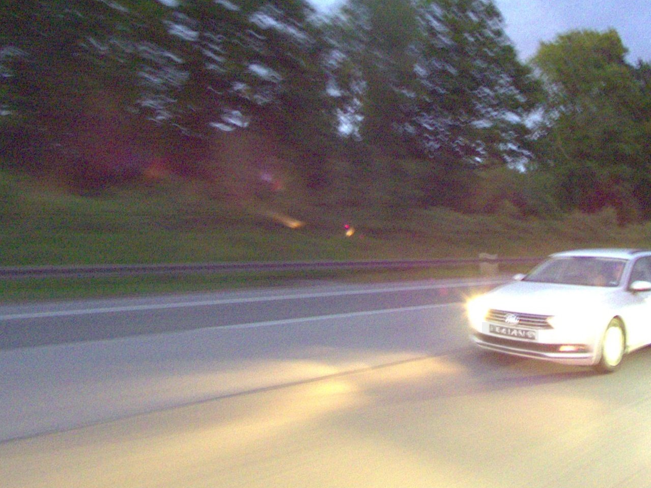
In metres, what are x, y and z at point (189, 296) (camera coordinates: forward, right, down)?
(14.95, -3.84, 1.46)

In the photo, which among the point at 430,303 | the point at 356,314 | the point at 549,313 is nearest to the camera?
the point at 549,313

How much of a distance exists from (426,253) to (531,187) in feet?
104

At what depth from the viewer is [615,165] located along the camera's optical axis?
57.1 meters

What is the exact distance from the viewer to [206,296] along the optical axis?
15037mm

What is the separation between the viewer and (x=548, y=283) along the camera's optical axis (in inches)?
264

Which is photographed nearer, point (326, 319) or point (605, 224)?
point (326, 319)

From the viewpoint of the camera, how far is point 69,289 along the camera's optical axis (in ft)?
47.2

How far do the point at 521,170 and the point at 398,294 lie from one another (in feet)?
166

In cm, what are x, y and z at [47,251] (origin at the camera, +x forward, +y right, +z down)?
(1753, -902, 25)

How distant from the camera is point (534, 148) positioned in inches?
1739

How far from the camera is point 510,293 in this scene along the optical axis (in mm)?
6734

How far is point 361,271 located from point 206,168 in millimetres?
13223

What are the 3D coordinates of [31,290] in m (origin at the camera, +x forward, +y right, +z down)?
(13.93, -7.56, 1.16)

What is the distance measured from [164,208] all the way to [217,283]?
646 centimetres

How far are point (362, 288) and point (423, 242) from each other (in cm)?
1230

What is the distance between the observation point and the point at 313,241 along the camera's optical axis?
80.0 feet

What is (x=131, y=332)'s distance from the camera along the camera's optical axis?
348 inches

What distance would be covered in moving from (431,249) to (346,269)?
9.11m

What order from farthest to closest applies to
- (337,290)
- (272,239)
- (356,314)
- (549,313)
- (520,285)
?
(272,239)
(337,290)
(356,314)
(520,285)
(549,313)

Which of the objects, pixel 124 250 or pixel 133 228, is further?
pixel 133 228

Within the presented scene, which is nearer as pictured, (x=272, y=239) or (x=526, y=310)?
(x=526, y=310)

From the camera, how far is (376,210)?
28.0m
